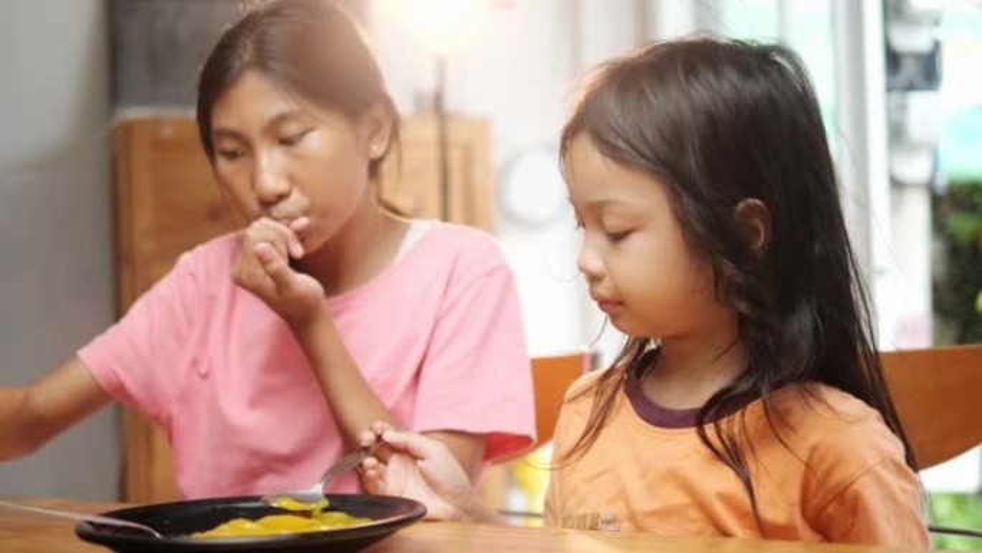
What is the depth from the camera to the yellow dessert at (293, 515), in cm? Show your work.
Edge pixels: (190, 534), (370, 518)
Actual size parallel to the image plane ≈ 12.0 cm
Size in the image = sqrt((370 - 190)^2 + (534 - 518)^2) = 181 px
Focal length ≈ 2270 px
Distance = focal length * actual size / size in the image = 2270 * 12.0 / 181 = 150.5 cm
